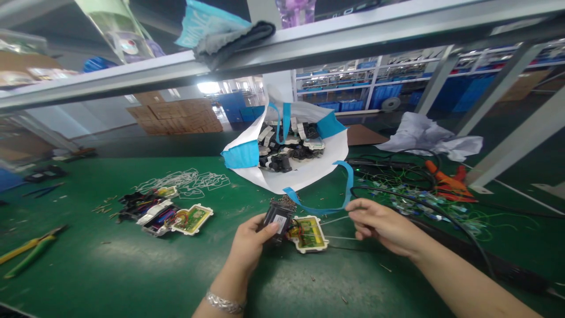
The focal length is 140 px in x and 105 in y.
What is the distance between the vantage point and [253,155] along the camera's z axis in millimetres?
372

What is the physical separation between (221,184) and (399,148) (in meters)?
0.798

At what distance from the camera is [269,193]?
0.456 meters

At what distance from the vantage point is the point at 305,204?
398 mm

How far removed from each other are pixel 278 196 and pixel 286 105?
373 mm

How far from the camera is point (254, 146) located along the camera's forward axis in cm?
36.4

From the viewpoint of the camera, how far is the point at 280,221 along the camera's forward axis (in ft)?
0.812

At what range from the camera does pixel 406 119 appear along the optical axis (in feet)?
1.820

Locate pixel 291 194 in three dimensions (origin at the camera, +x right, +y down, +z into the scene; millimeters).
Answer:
(41, 119, 361)

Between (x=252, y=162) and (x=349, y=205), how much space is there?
0.250 meters

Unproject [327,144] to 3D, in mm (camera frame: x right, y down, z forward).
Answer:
(206, -77, 558)

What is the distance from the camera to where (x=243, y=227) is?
24.8 centimetres

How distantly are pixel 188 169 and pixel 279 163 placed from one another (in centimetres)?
46.1

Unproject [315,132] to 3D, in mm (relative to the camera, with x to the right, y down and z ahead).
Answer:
(153, -140, 544)

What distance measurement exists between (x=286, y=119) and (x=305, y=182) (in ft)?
0.868

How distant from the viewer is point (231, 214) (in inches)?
15.54

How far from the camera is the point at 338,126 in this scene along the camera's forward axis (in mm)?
450
